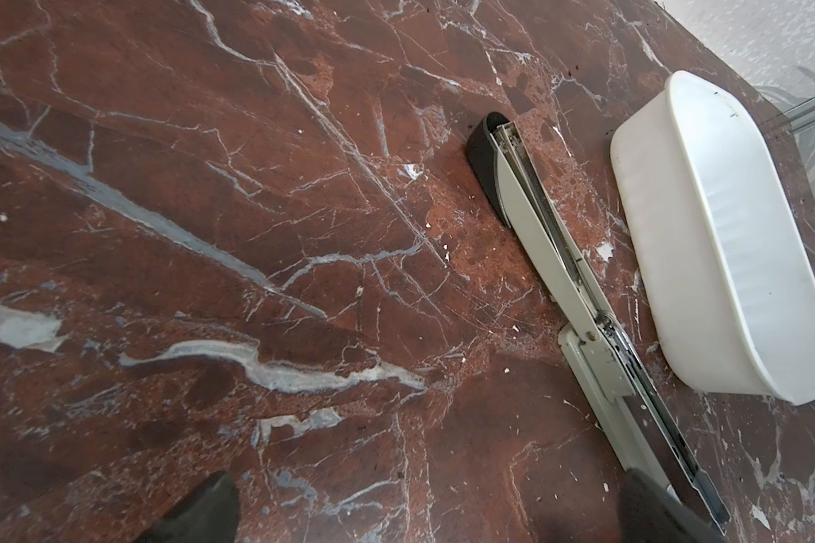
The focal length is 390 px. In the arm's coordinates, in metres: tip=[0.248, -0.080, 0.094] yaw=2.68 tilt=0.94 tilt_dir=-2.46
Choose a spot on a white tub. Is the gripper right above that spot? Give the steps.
White tub: at (732, 291)
Going straight down, the gripper lands at: (321, 467)
Gap right in the picture ~ 0.242 m
Gap up in the picture ~ 0.089 m
Picture right, in the arm's axes = (cos(yaw), sin(yaw)) = (cos(2.68), sin(2.68)) = (-0.895, 0.445)
Picture up, in the arm's axes = (-sin(yaw), cos(yaw)) = (-0.445, -0.895)
Move = gap right * picture right + gap up * picture up = 0.242 * (-0.895, 0.445) + 0.089 * (-0.445, -0.895) = (-0.256, 0.028) m
New position = tip + move = (0.248, -0.080) + (-0.256, 0.028) = (-0.008, -0.052) m
Length of the move = sqrt((-0.256)**2 + 0.028**2) = 0.258 m
Lined up (within 0.02 m)? 0.258 >= 0.02, so no
